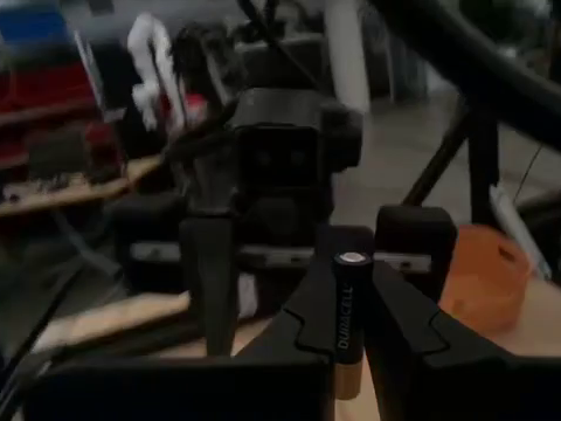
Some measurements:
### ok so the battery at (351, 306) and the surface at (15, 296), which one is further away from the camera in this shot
surface at (15, 296)

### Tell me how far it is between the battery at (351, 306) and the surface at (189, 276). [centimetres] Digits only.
11.4

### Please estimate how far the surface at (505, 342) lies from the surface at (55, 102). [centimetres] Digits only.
379.7

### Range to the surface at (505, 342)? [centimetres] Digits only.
41.4

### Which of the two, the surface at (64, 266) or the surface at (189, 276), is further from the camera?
surface at (64, 266)

